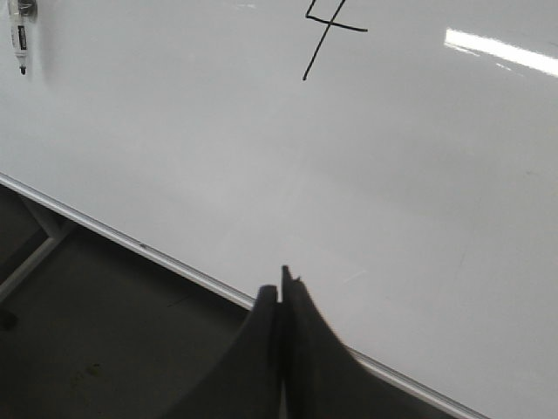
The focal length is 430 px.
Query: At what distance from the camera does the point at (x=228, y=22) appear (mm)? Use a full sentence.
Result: The distance between the lens and the point at (x=228, y=22) is 431 mm.
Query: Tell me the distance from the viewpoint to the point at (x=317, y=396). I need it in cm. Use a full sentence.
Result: Relative to the camera, the point at (x=317, y=396) sits at a depth of 6.6 cm.
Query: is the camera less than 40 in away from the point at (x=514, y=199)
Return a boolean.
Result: True
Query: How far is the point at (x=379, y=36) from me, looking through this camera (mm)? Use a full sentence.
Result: The estimated depth of the point at (x=379, y=36) from the camera is 379 mm.
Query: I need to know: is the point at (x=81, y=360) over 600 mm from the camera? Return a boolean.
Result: True
